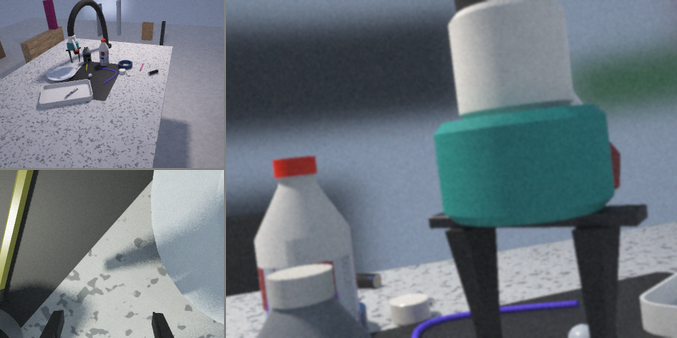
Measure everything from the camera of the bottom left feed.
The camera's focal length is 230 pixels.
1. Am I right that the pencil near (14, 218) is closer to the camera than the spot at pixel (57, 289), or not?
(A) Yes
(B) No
(A) Yes
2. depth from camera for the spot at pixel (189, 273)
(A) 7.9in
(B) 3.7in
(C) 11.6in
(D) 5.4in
(D) 5.4in
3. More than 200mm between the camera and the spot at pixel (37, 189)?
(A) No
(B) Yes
(A) No
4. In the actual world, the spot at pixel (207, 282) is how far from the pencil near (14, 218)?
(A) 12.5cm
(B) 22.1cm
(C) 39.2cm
(A) 12.5cm
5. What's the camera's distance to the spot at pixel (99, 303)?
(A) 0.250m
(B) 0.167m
(B) 0.167m
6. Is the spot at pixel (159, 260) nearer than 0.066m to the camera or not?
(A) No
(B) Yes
(A) No
